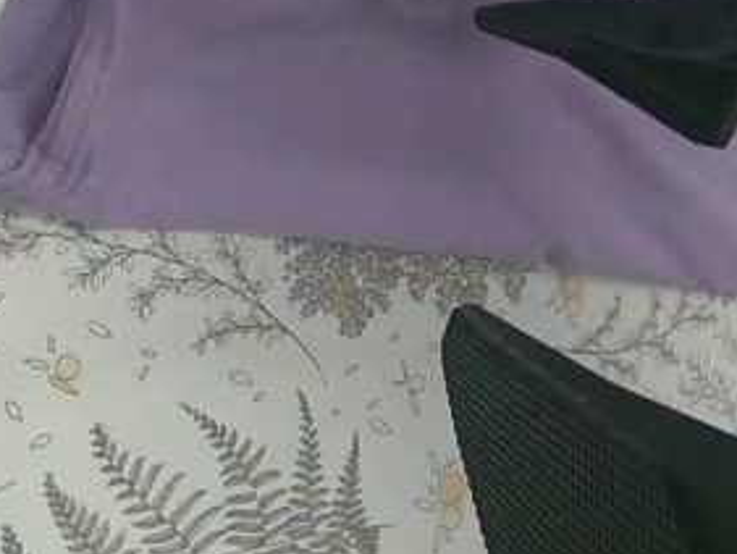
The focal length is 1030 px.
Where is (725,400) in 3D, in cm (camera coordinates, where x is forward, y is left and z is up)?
(48.4, -15.1, -5.2)

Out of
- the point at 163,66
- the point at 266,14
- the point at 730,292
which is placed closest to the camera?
the point at 163,66

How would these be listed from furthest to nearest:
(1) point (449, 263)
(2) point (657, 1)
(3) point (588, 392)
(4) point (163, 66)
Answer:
(1) point (449, 263)
(4) point (163, 66)
(2) point (657, 1)
(3) point (588, 392)

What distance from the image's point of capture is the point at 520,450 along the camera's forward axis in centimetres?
12.3

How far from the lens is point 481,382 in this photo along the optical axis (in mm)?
138

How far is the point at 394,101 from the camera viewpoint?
0.353 meters

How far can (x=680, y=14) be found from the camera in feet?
0.846

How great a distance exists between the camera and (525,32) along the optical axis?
1.015 feet

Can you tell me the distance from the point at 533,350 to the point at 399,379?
0.237 metres

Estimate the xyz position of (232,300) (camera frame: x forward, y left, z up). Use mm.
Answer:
(317, 42, -7)

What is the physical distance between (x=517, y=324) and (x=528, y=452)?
281 millimetres

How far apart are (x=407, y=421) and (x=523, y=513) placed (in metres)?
0.244

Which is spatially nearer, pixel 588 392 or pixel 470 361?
pixel 588 392

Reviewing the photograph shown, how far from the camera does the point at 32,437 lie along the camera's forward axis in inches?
10.89

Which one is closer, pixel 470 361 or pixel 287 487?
pixel 470 361

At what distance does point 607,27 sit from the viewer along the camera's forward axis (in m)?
0.280

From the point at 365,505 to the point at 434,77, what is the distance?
0.147 m

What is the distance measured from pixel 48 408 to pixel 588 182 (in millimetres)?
231

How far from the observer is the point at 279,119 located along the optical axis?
32.4 centimetres

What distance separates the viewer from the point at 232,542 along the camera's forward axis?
321 mm

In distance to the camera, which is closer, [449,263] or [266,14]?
[266,14]

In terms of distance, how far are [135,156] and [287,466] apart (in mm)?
111

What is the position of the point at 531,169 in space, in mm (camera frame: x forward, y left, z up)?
(396, -59, 40)
